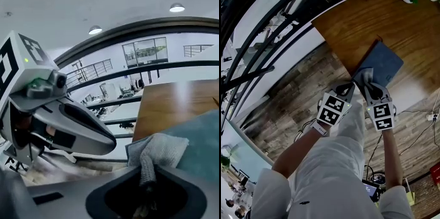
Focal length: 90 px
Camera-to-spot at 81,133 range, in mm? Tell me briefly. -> The depth is 111 millimeters.
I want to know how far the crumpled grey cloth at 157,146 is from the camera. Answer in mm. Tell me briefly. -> Estimated at 103 millimeters.
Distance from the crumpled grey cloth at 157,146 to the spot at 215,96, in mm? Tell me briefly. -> I'd say 250 millimeters.
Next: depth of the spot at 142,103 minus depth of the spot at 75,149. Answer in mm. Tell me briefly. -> It's 157 millimeters deeper.
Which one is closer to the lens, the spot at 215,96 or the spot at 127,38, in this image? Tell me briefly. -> Should be the spot at 215,96.
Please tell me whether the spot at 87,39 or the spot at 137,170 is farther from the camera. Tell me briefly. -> The spot at 87,39 is deeper.
